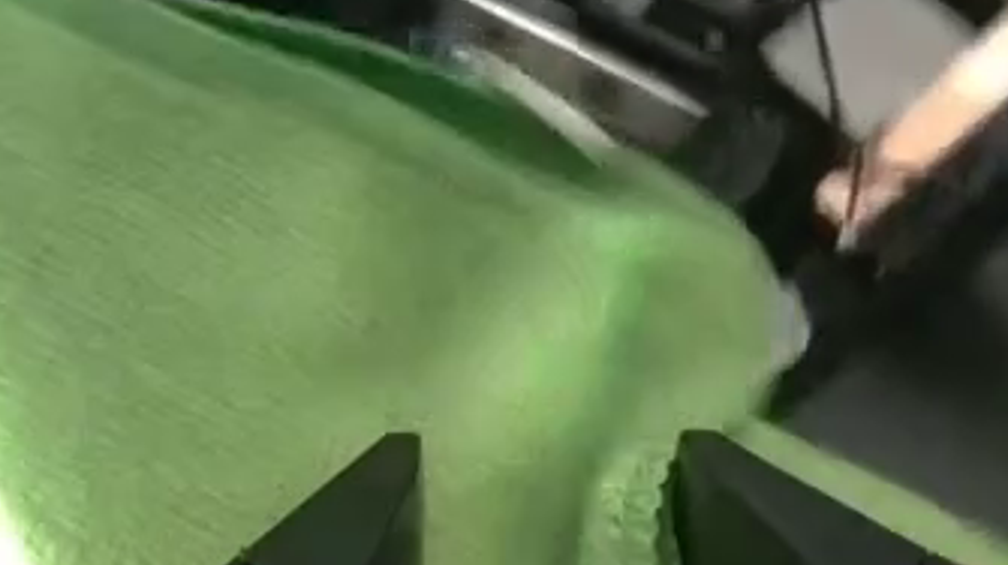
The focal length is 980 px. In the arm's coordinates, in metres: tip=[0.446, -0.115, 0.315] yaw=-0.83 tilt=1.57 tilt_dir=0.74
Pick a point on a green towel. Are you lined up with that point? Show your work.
Green towel: pixel (248, 247)
Where the gripper would land if it went straight down: (557, 484)
Error right in the image: about -0.007 m
Error up in the image: about 0.022 m
Image right, in the arm's axes = (cos(yaw), sin(yaw)) = (cos(-0.83), sin(-0.83)) = (0.675, -0.738)
Image up, in the arm's axes = (-sin(yaw), cos(yaw)) = (0.738, 0.675)
Move = error right * image right + error up * image up = -0.007 * (0.675, -0.738) + 0.022 * (0.738, 0.675) = (0.012, 0.020) m
Goal = tip + move = (0.446, -0.115) + (0.012, 0.020) = (0.458, -0.095) m
Distance to move = sqrt(0.012^2 + 0.020^2) = 0.023 m
Lined up (within 0.02 m)? 0.023 >= 0.02, so no
